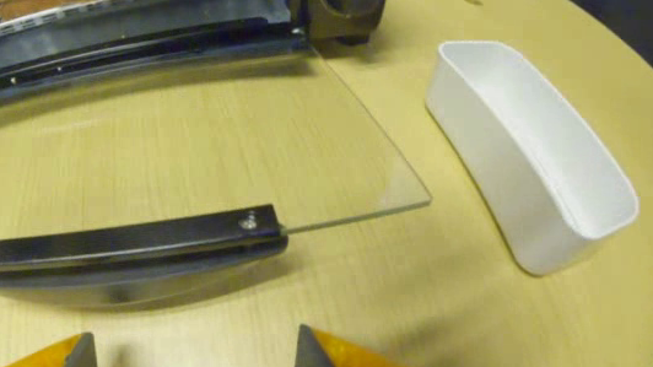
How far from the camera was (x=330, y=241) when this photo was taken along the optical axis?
0.197 metres

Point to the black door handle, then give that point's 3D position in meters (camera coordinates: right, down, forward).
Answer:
(113, 243), at (-0.074, 0.025, 0.126)

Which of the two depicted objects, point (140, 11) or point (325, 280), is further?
point (140, 11)

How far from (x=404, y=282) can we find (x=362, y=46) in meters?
0.208

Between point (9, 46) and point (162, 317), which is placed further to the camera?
point (9, 46)

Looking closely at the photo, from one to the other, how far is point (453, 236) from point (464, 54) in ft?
0.431

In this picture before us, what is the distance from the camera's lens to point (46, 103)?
0.740 ft

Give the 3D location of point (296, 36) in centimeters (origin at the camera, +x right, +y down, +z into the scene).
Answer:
(-1.5, -11.2, 25.3)

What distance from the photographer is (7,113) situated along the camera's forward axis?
21.7cm

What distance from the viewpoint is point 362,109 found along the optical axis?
25.4 centimetres

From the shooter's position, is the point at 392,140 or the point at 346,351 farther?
the point at 392,140

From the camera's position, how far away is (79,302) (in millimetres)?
138

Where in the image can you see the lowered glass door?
[140,167]

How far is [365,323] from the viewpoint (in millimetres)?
174

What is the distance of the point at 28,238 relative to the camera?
0.120 m

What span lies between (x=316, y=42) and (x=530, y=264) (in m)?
0.230

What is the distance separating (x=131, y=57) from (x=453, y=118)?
0.667ft

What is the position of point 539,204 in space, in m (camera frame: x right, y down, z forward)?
(0.102, 0.011, 0.169)

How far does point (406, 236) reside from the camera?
0.671 feet
